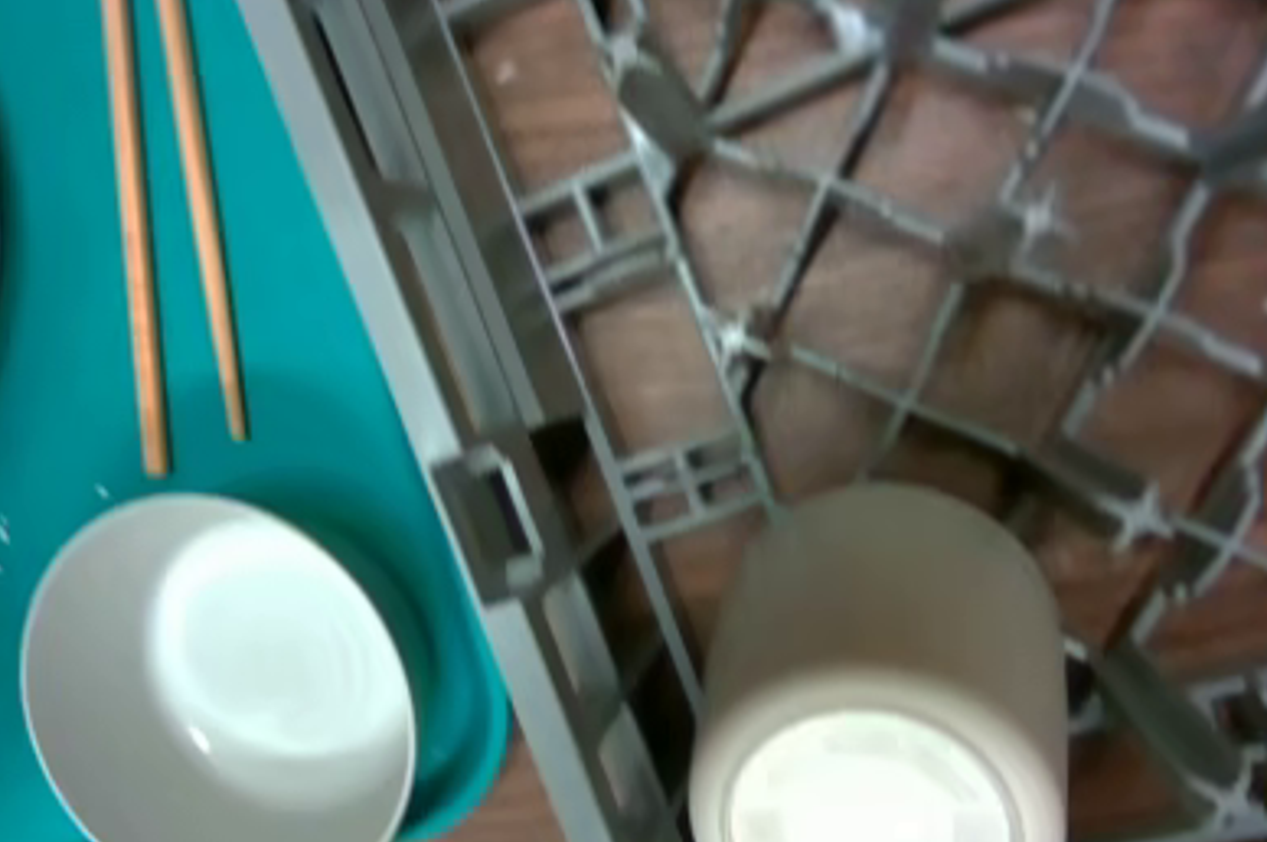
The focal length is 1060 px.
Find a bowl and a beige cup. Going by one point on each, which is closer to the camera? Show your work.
Bowl: pixel (217, 677), depth: about 33.2 cm
Beige cup: pixel (883, 735), depth: about 15.8 cm
Compare the depths: 15.8 < 33.2
Answer: beige cup
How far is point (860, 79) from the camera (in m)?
0.251
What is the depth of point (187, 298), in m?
0.313
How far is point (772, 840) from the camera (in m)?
0.167
